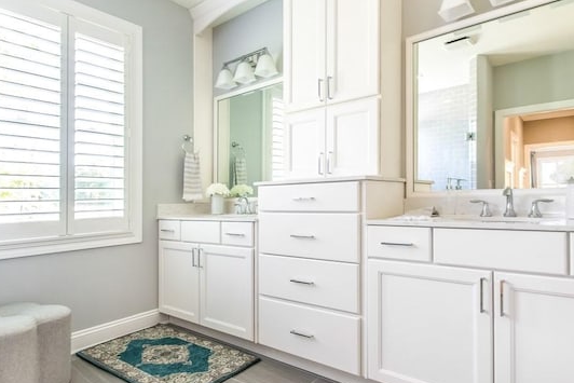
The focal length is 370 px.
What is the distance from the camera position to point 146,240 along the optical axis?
2989mm

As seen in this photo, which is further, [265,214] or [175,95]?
[175,95]

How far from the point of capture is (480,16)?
6.68 feet

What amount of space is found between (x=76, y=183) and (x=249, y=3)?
6.57 feet

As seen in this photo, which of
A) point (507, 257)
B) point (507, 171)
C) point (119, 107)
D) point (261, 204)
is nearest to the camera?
point (507, 257)

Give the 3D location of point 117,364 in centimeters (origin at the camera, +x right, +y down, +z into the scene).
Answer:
(-105, 106, 230)

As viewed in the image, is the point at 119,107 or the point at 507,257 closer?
the point at 507,257

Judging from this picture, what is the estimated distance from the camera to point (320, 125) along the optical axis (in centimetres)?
233

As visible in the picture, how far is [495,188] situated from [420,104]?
0.66 meters

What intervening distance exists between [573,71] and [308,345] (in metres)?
1.97

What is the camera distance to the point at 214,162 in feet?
11.4

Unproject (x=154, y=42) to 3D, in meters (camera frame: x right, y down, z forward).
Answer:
(-1.11, -1.25, 3.04)

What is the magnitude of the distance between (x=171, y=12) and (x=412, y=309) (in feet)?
9.89

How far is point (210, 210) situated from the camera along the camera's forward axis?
11.1ft

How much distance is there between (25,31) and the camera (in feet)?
7.51

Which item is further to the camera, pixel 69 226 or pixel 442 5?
pixel 69 226

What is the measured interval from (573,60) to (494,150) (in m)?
0.55

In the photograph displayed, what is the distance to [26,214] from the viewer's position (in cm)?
230

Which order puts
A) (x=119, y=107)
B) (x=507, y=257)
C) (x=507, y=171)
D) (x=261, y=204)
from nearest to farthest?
(x=507, y=257) → (x=507, y=171) → (x=261, y=204) → (x=119, y=107)

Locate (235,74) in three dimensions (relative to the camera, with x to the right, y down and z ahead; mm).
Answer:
(-449, -1021, 3183)

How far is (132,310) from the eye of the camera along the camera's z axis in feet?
9.45

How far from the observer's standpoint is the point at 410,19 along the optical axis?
7.51 ft

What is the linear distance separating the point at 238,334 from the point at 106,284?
43.2 inches
